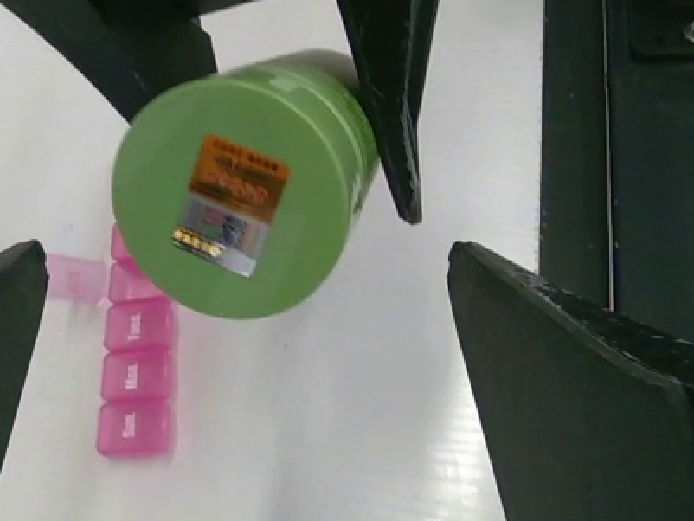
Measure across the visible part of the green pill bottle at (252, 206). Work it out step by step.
Physical size ≈ 4.9 cm
Edges: (216, 77), (281, 310)
Size in pixels = sqrt((281 - 216)^2 + (310 - 77)^2) = 242 px
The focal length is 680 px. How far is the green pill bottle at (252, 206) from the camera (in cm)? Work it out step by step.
Distance from the camera = focal length * physical size / size in pixels = 680 * 4.9 / 242 = 13.8 cm
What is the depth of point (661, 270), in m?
0.343
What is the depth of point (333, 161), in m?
0.127
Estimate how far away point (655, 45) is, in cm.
39.8
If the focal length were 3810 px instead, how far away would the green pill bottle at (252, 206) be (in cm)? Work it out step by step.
Distance from the camera = focal length * physical size / size in pixels = 3810 * 4.9 / 242 = 77.1 cm
